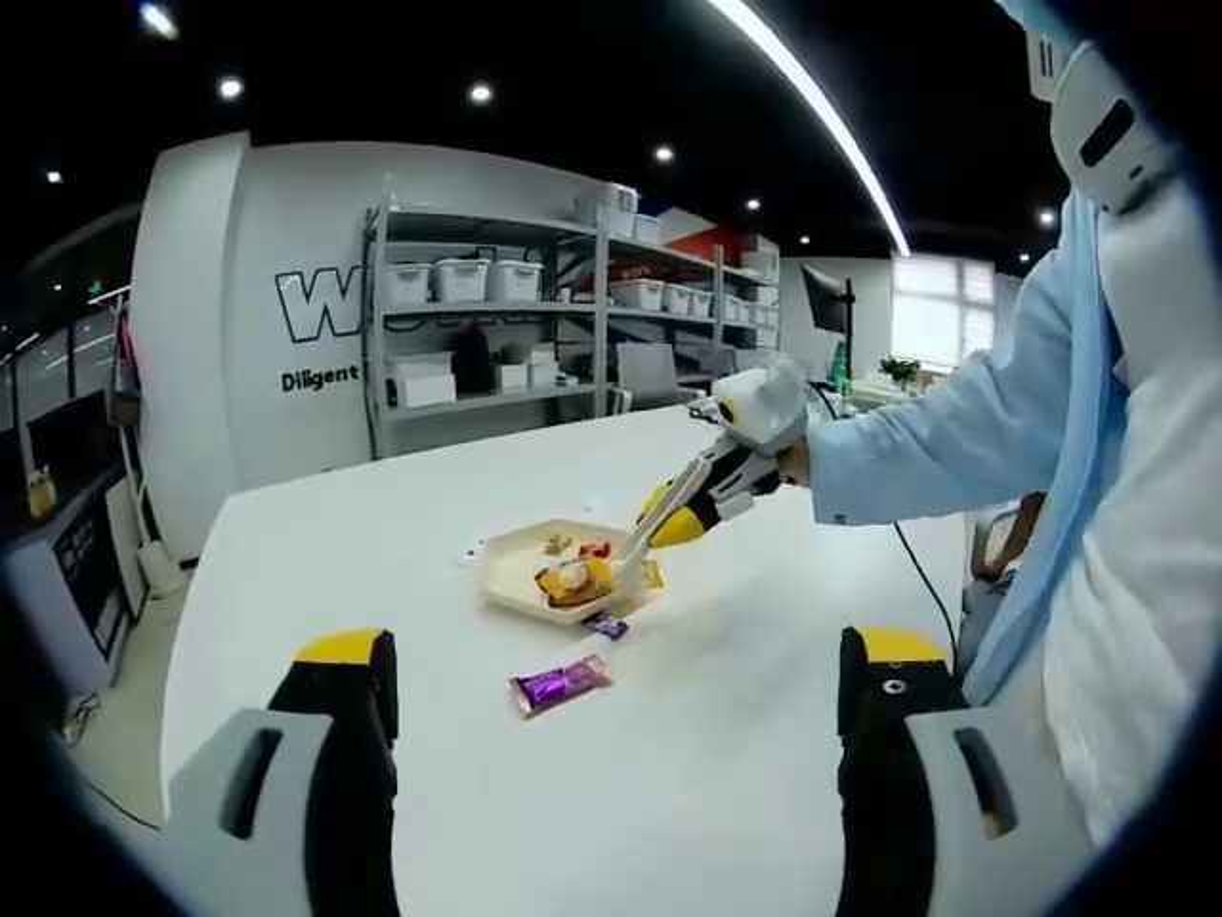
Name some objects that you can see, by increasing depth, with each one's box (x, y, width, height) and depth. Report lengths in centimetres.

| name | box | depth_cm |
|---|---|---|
| purple candy bar | [510, 655, 101, 63] | 29.8 |
| beige tray | [481, 520, 172, 105] | 52.2 |
| white storage bin | [386, 264, 46, 49] | 182.5 |
| grey metal shelf | [384, 300, 212, 19] | 188.4 |
| white storage bin | [432, 258, 57, 44] | 193.9 |
| black monitor | [802, 266, 53, 112] | 204.8 |
| white storage bin | [397, 373, 59, 36] | 205.7 |
| white storage bin | [487, 260, 55, 42] | 213.8 |
| grey metal shelf | [386, 384, 210, 38] | 215.0 |
| white storage bin | [577, 183, 63, 54] | 258.2 |
| white storage bin | [496, 365, 35, 27] | 259.7 |
| white storage bin | [529, 361, 30, 27] | 271.6 |
| white storage bin | [634, 214, 29, 31] | 292.7 |
| grey chair | [611, 344, 94, 69] | 297.6 |
| white storage bin | [609, 279, 55, 32] | 305.8 |
| green potted plant | [880, 357, 42, 35] | 330.9 |
| white storage bin | [663, 285, 30, 30] | 331.6 |
| white storage bin | [689, 290, 23, 27] | 359.4 |
| white storage bin | [743, 250, 38, 35] | 462.4 |
| white storage bin | [747, 287, 32, 19] | 479.3 |

